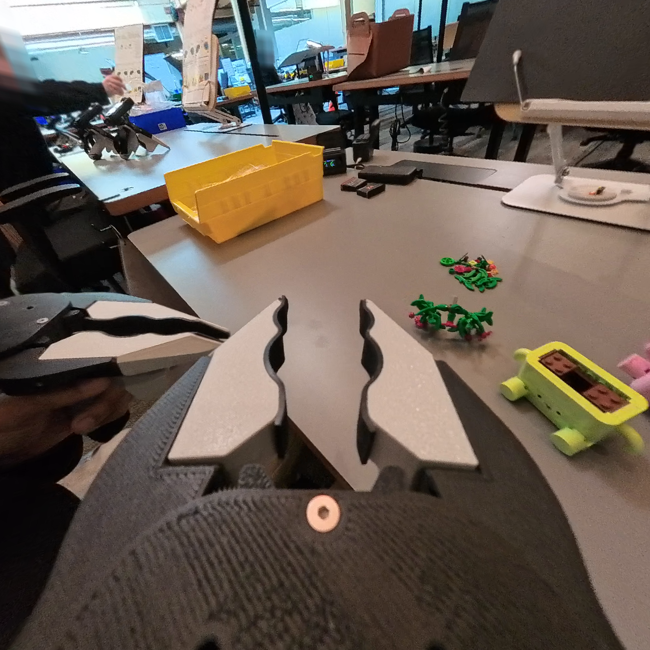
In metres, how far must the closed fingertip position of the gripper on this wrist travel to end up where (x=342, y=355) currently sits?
0.151

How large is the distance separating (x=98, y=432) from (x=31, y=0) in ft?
22.844

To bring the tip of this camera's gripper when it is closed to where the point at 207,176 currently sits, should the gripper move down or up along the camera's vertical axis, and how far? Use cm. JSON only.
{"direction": "up", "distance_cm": 33.0}

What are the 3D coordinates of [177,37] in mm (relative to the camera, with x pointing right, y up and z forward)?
(-2547, 4967, 4710)

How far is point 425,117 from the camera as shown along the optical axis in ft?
6.488

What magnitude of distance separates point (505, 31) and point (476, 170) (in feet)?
0.771

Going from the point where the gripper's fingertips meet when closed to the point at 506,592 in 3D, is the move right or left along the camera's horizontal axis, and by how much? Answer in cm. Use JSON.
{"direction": "right", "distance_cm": 2.7}

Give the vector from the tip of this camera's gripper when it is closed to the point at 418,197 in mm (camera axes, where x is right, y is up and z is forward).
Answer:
(194, 249, 411)

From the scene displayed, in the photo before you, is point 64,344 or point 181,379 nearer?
point 181,379

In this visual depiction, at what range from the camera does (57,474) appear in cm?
23.0

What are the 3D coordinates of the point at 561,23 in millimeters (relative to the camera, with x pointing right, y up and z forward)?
(320, 408, 369)

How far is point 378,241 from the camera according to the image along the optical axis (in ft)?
1.501

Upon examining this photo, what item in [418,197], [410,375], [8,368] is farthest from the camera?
[418,197]

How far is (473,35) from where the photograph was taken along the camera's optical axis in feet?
6.283

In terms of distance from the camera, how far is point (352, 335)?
31.3cm

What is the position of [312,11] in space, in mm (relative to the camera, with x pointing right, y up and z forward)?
(-227, 5610, 4873)

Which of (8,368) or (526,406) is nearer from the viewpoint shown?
(8,368)

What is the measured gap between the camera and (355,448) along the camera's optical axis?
0.223 m

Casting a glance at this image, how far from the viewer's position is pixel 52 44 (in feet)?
12.911

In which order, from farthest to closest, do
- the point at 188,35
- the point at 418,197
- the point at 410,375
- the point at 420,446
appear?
the point at 188,35
the point at 418,197
the point at 410,375
the point at 420,446

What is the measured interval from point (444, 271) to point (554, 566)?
369 millimetres

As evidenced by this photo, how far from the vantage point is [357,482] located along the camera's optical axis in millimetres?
205

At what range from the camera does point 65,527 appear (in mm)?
201

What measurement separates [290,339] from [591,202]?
0.527 metres

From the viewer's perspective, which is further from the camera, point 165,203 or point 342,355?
point 165,203

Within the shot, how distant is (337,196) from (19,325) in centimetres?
58.9

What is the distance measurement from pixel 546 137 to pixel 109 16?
20.730 feet
